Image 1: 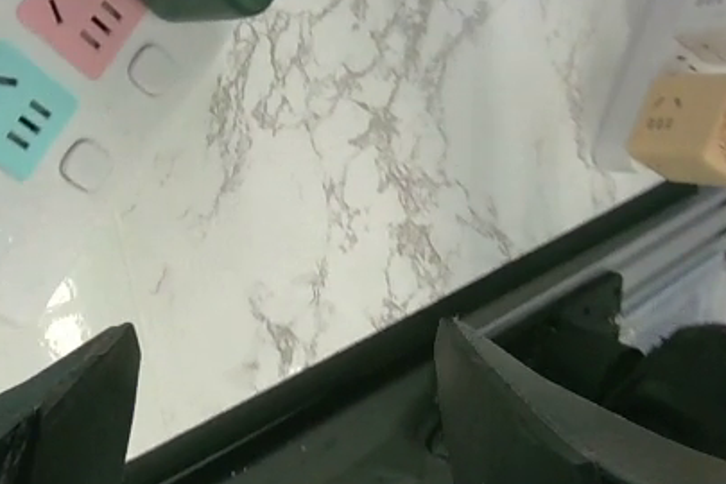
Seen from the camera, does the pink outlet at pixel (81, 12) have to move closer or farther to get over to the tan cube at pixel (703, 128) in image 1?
farther
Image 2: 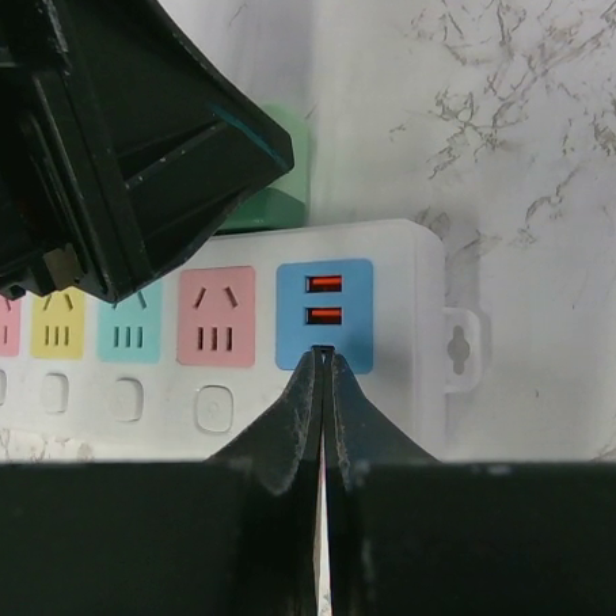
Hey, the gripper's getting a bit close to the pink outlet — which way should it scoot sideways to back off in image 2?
right
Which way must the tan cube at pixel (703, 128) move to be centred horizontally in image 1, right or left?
left
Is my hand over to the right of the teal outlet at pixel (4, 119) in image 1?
Yes
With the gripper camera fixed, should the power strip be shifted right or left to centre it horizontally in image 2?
right
